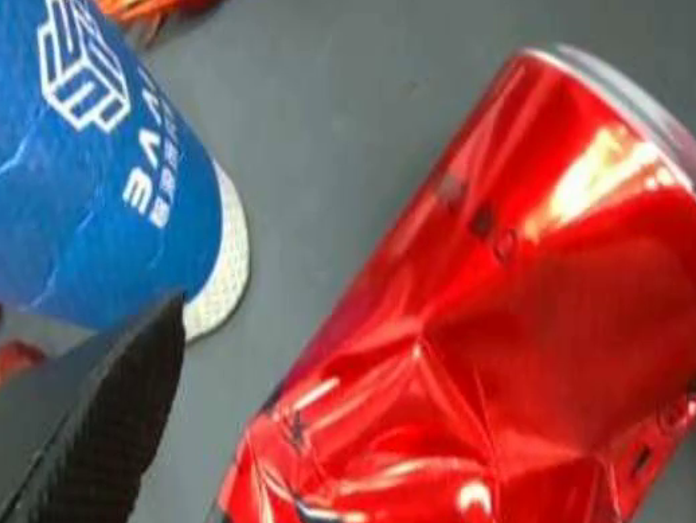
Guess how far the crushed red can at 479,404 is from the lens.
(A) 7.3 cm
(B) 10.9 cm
(B) 10.9 cm

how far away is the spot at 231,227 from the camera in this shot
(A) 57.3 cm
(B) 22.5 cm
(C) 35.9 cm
(B) 22.5 cm

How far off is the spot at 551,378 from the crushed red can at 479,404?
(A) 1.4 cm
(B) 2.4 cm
(A) 1.4 cm

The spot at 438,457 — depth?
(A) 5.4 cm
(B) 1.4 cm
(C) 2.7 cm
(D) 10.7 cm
(D) 10.7 cm

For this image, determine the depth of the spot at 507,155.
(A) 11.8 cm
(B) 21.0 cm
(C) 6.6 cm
(A) 11.8 cm

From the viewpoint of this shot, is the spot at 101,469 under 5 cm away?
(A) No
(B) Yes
(A) No

